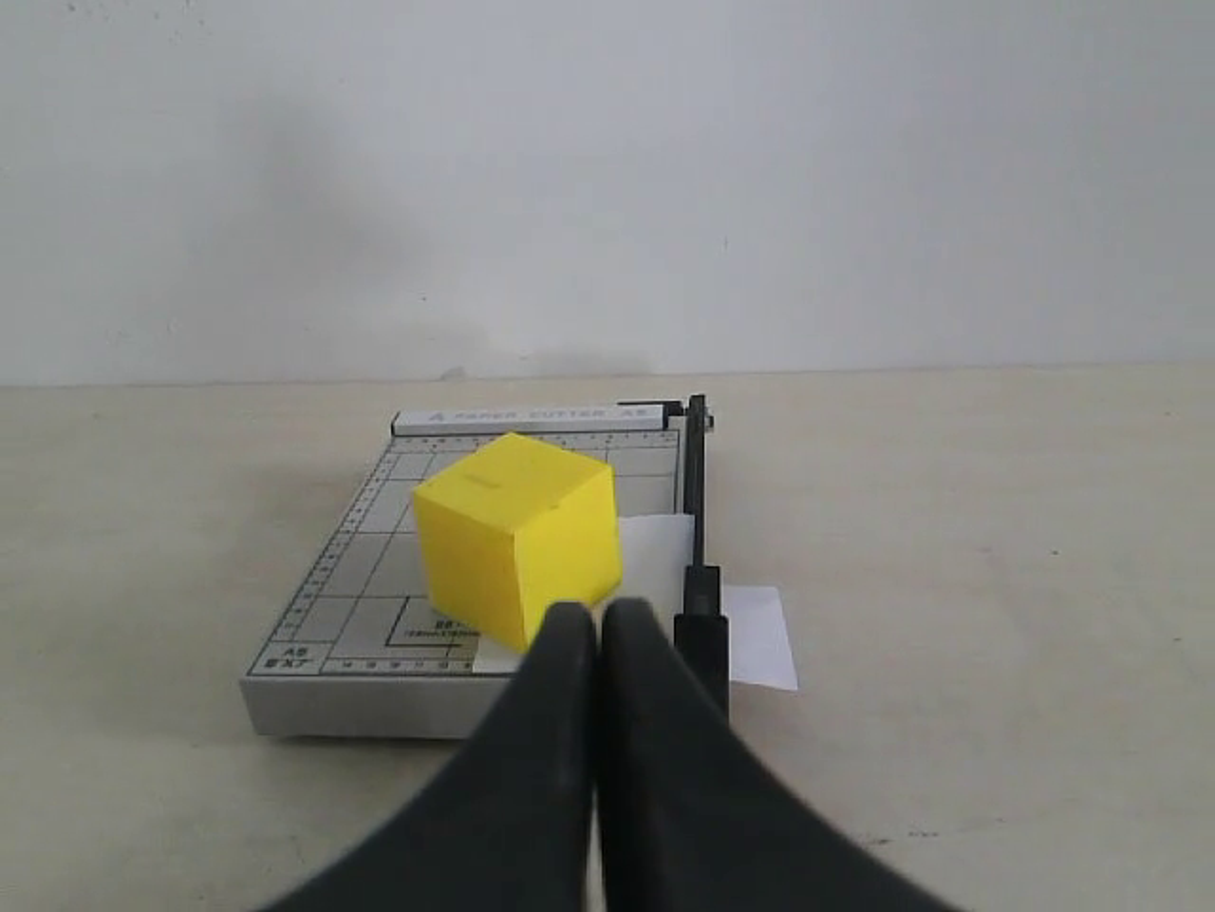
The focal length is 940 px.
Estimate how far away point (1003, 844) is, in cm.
33.0
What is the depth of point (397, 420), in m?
0.56
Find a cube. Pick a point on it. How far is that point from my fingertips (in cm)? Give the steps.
Where the fingertips would meet: at (598, 671), depth ≈ 12.1 cm
Cube: at (517, 521), depth ≈ 35.9 cm
Ahead = object depth - fingertip depth = 35.9 - 12.1 = 23.8 cm
Right of the fingertips ≈ -3.1 cm
Down from the fingertips ≈ 1.1 cm
Straight-line distance = sqrt(ahead^2 + right^2 + down^2) = sqrt(23.8^2 + (-3.1)^2 + 1.1^2) = 24.0 cm
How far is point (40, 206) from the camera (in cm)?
70.4
